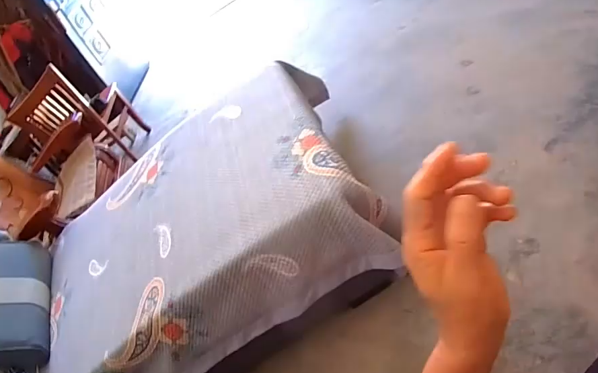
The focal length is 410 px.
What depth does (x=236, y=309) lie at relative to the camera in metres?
1.001

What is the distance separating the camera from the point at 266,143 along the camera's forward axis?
1.098 metres

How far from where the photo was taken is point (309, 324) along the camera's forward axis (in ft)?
3.992

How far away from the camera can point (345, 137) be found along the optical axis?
150.7 cm

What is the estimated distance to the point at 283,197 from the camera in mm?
944

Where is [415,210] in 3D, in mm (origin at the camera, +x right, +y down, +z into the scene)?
(73, 15, 250)

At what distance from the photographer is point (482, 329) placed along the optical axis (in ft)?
0.749

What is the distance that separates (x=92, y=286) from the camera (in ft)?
4.234

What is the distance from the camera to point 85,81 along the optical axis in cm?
241.1

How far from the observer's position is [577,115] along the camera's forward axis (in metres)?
1.098
